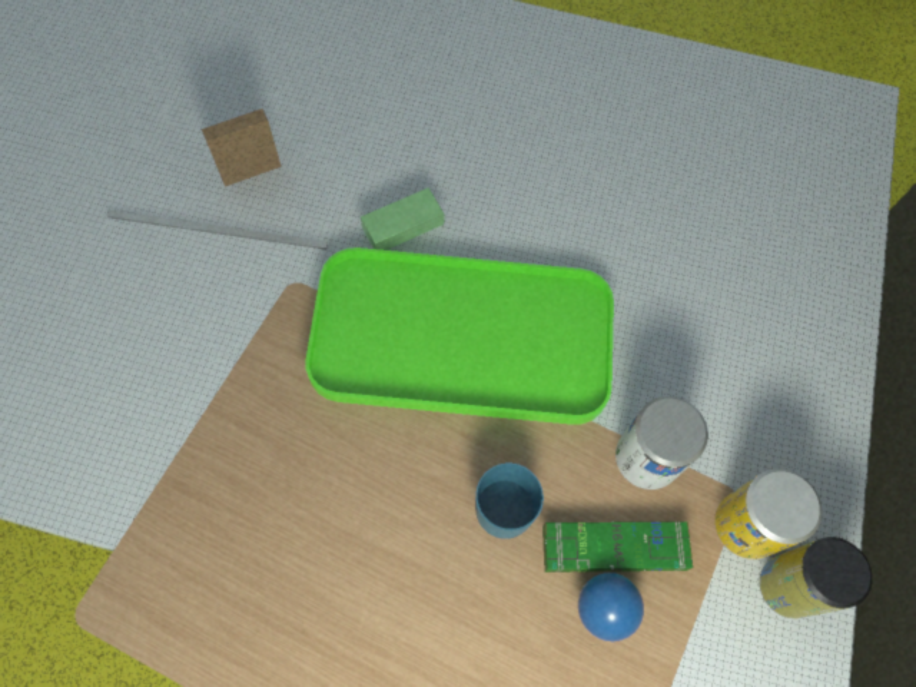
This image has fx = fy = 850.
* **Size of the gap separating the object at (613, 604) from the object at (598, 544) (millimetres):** 7
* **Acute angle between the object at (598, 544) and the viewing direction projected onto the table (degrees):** 86
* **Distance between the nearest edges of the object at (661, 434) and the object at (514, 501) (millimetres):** 101
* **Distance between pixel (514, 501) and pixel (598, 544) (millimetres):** 101
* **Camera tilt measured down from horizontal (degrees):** 67
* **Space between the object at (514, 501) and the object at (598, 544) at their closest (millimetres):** 11
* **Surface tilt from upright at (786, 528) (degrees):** 90
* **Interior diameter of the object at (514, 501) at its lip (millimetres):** 66
